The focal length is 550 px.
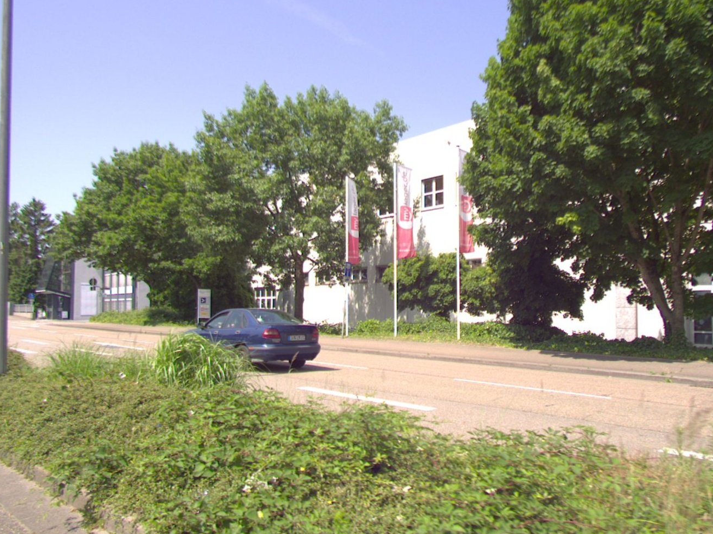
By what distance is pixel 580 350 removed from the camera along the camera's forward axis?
16076 millimetres

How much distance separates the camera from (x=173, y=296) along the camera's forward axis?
42820 mm

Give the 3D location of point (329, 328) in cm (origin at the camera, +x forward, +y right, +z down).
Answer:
(1124, -53, 125)

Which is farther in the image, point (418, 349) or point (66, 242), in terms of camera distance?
point (66, 242)

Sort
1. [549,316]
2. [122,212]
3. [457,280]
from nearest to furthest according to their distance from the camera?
[457,280] < [549,316] < [122,212]

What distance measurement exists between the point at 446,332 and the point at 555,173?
903 cm

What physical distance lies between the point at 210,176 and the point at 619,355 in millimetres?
21012

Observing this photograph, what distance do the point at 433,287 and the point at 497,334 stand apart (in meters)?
4.75

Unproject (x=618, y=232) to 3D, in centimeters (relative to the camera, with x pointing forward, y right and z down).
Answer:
(1530, 757, -97)

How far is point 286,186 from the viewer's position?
28.7 metres

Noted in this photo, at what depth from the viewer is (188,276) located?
4140cm

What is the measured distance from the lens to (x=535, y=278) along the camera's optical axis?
20.1 meters

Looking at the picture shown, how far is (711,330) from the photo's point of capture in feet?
74.7

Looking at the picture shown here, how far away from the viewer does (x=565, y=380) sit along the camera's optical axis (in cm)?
1100

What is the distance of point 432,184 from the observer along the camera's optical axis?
3596 centimetres

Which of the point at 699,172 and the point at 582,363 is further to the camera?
the point at 699,172

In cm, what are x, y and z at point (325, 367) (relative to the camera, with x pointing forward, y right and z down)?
(1291, -73, 232)

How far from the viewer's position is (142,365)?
13.2 m

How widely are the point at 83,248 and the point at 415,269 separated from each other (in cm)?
3610

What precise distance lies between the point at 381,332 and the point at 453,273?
4.08 metres

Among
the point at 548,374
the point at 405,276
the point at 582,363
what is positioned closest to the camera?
the point at 548,374

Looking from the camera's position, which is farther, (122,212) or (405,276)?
(122,212)

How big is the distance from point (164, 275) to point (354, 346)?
4249 centimetres
